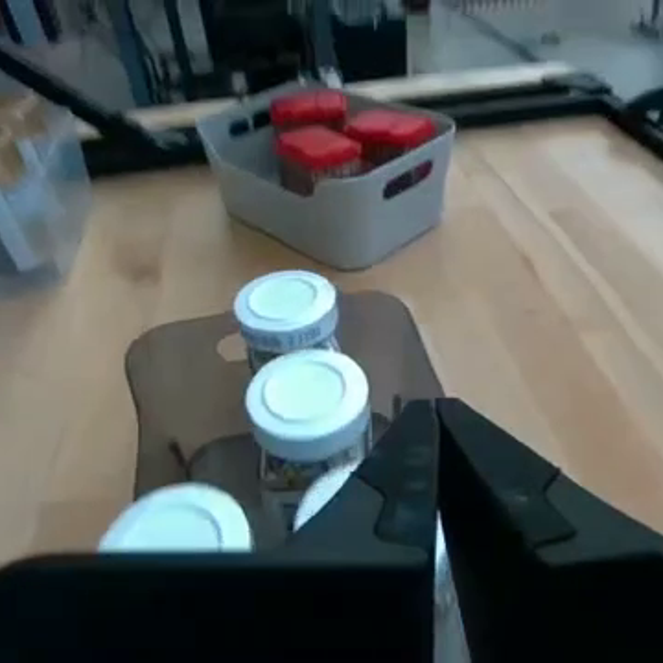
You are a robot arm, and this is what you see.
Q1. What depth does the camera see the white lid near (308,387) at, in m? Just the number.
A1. 0.220

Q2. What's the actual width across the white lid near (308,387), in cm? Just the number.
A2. 4.4

